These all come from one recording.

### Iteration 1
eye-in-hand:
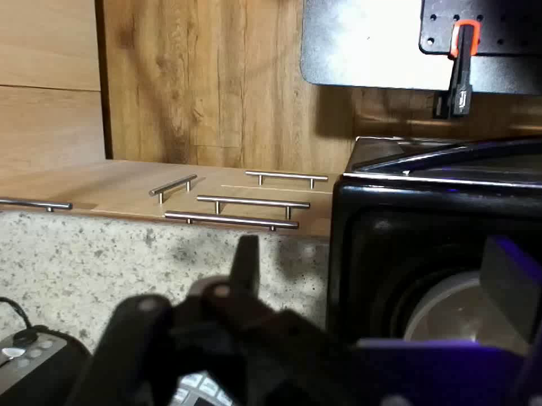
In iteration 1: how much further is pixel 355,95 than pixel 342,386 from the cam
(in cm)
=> 117.7 cm.

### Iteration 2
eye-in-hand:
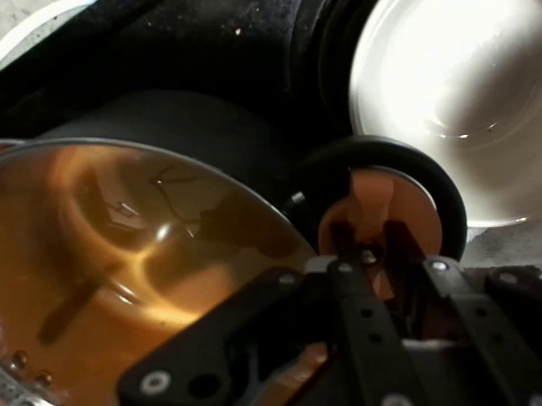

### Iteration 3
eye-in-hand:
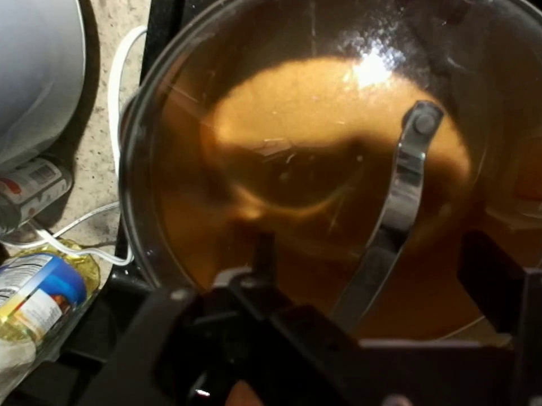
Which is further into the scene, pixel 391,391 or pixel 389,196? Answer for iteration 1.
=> Pixel 389,196.

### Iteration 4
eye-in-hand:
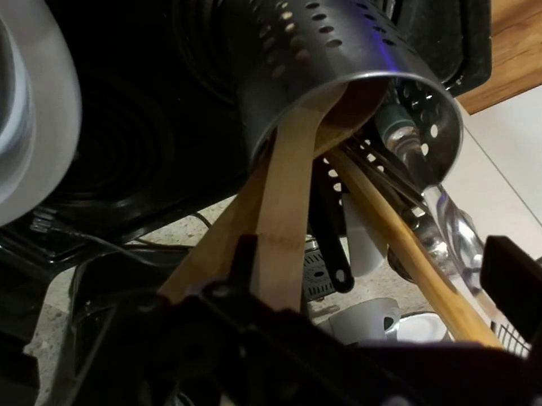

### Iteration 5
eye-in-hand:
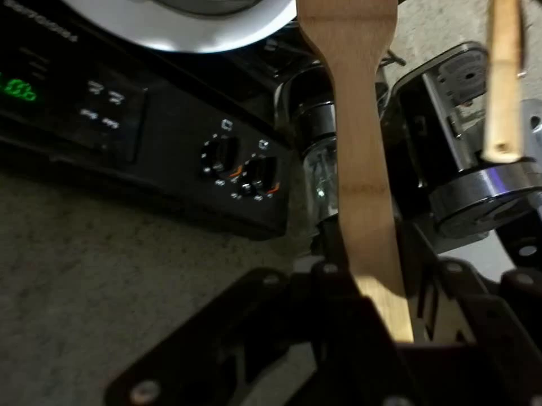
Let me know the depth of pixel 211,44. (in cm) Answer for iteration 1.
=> 133.2 cm.
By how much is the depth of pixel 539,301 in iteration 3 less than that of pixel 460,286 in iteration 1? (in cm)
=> 25.8 cm.
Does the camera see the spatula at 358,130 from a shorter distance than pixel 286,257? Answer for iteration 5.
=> Yes.
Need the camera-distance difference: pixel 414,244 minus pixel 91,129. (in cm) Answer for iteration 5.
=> -28.4 cm.
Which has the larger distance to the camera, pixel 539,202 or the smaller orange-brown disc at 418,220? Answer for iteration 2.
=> Pixel 539,202.
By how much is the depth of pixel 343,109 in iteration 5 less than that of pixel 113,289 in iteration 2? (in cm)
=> 12.1 cm.
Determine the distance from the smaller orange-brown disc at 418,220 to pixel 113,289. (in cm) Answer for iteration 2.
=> 23.6 cm.
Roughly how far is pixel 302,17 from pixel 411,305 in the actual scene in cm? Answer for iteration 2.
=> 22.4 cm.
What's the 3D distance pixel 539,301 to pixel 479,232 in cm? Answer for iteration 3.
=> 5.1 cm.
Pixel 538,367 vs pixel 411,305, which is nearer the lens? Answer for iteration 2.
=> Pixel 538,367.
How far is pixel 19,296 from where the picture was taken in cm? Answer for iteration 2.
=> 26.2 cm.
